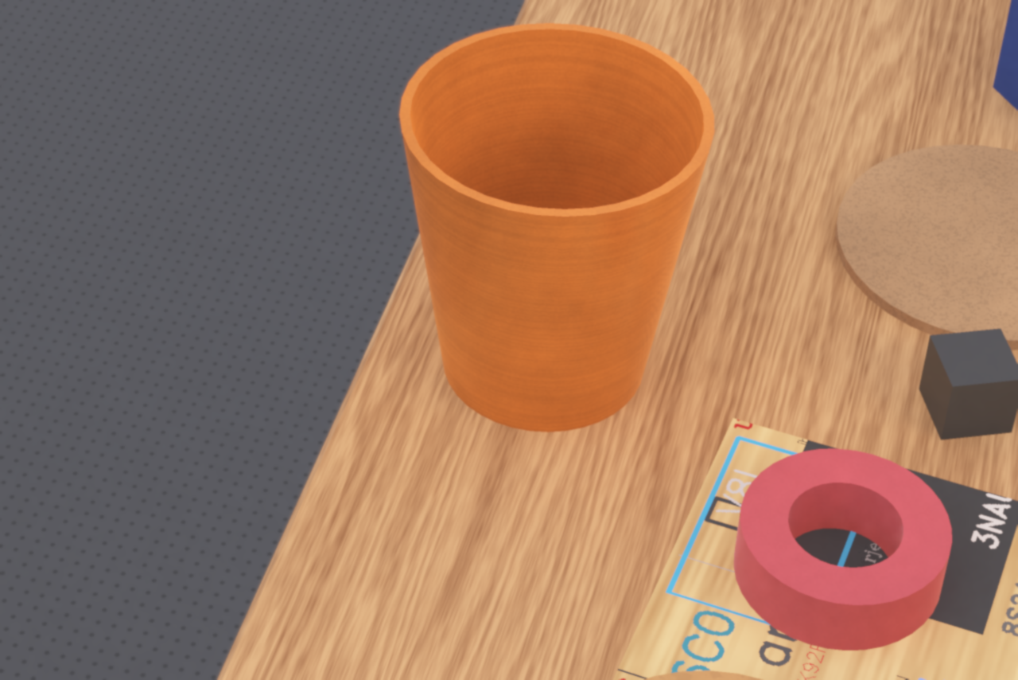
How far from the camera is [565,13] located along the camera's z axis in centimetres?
86.1

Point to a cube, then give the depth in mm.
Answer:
[970, 384], 691 mm

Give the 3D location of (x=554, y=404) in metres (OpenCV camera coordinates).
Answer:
(0.013, 0.019, 0.692)

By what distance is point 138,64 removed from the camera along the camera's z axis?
2368mm

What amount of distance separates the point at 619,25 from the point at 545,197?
0.503 ft

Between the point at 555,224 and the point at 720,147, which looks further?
the point at 720,147

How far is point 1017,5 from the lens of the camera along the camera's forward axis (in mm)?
806

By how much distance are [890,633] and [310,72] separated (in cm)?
178.6

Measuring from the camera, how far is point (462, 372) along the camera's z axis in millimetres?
698

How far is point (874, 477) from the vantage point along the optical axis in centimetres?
66.5

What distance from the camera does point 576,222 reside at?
0.631 m

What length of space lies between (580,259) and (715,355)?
0.333ft

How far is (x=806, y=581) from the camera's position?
636mm

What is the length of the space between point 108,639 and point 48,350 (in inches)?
13.27

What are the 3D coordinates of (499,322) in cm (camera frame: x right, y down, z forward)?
(-0.3, -0.5, 66.8)

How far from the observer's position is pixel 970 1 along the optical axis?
0.875m

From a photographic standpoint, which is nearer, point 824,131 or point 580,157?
point 580,157

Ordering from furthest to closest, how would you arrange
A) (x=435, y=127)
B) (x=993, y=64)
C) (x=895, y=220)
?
(x=993, y=64) → (x=895, y=220) → (x=435, y=127)
